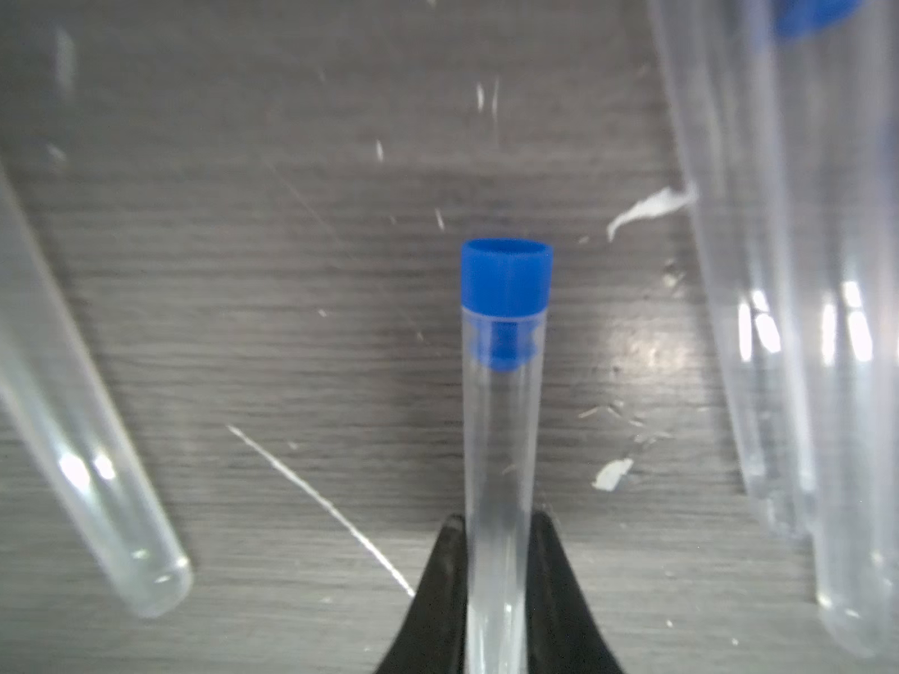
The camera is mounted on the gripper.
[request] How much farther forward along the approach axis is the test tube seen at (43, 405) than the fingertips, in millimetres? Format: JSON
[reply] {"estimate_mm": 14}
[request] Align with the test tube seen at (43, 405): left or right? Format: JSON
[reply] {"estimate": "left"}
